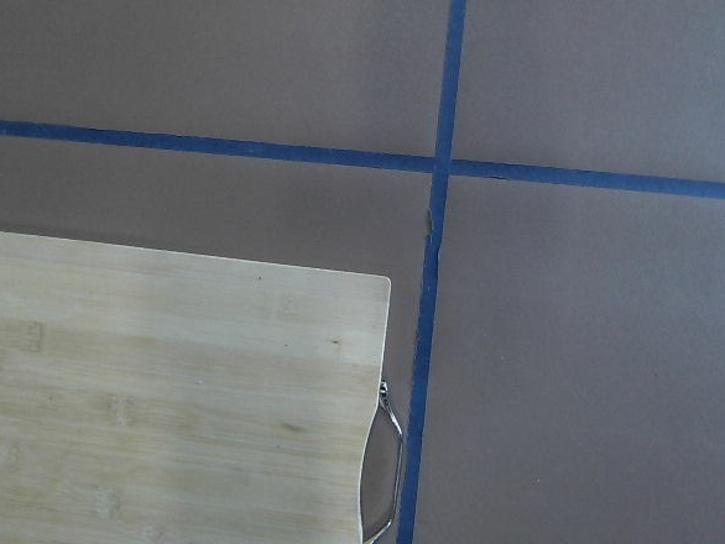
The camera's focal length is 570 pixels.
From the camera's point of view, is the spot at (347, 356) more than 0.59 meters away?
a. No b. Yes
a
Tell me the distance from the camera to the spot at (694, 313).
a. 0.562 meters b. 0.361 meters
b
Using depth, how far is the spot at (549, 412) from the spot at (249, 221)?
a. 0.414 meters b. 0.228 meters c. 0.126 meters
b
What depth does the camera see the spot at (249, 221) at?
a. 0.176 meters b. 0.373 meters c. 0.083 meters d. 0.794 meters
b
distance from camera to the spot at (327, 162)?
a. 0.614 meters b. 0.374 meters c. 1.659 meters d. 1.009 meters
b
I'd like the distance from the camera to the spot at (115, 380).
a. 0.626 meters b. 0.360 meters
b
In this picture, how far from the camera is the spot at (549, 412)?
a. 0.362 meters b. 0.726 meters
a
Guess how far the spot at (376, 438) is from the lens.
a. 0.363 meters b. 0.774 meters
a
